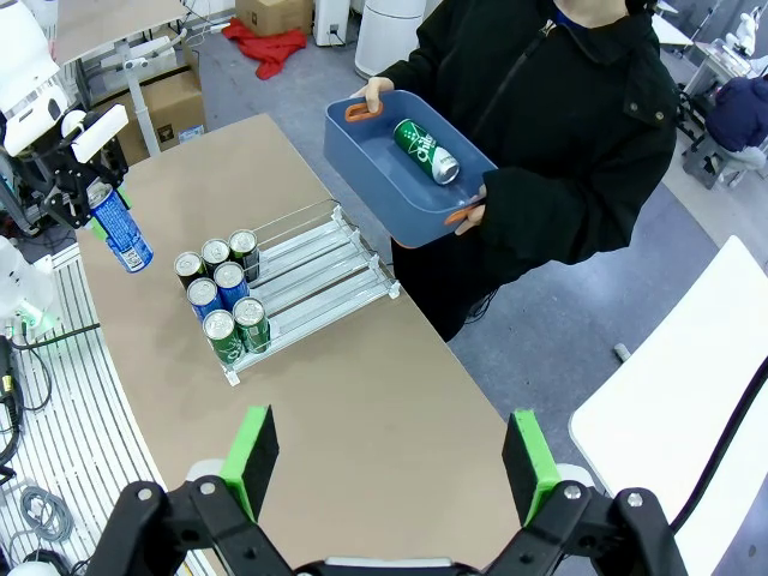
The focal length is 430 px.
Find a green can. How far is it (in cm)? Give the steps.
Position in the image: (426, 150)
Edge pixels: (415, 163), (436, 141)
Apparent size = √((436 − 415)² + (163 − 141)²) = 30 px
True size ≈ 5.3 cm
Distance = focal length × true size / apparent size = 430 × 5.3 / 30 = 76.0 cm
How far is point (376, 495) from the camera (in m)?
0.695
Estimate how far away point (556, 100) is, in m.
0.585
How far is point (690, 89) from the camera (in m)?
3.041
